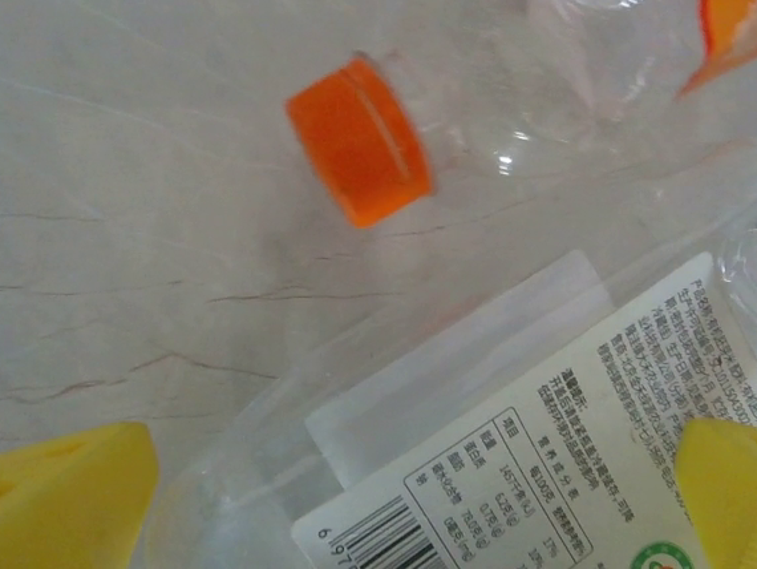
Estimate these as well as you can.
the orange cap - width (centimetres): 2
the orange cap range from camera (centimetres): 9
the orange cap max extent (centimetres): 3
